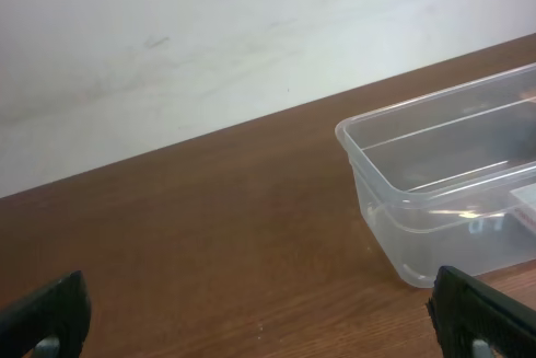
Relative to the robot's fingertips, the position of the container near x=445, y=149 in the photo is higher.
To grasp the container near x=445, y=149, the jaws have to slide right.
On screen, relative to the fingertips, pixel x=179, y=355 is lower.
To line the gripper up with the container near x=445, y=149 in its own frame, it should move 18 centimetres to the right and 7 centimetres down.
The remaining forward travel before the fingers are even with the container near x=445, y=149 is 25 centimetres.
